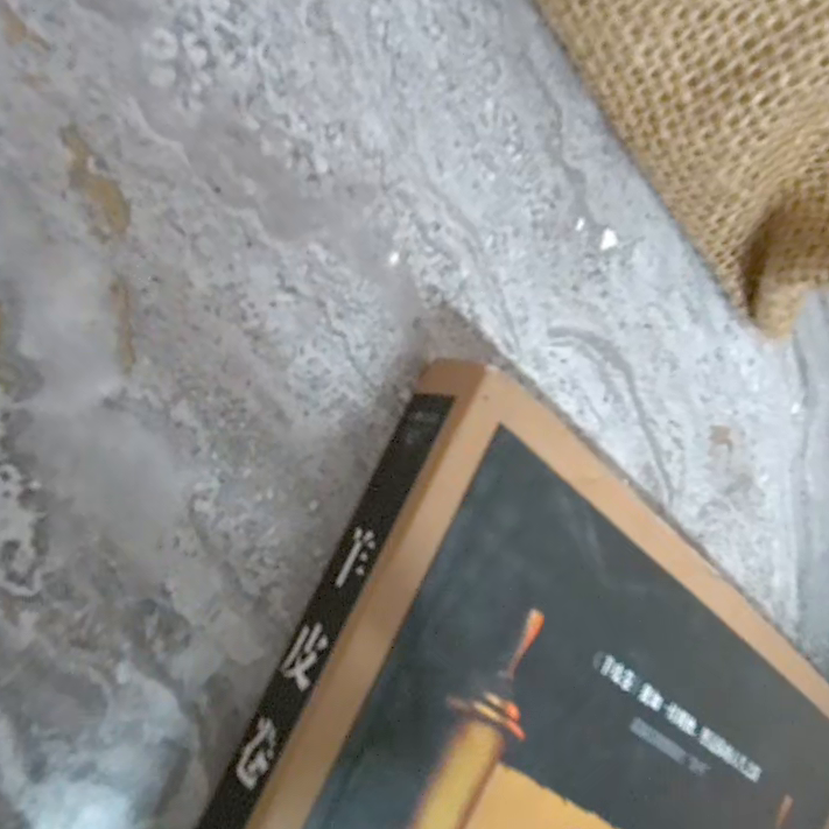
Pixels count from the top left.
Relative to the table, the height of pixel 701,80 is 0.016 m.
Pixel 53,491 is 0.000 m above the table.
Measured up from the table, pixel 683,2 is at 0.019 m.
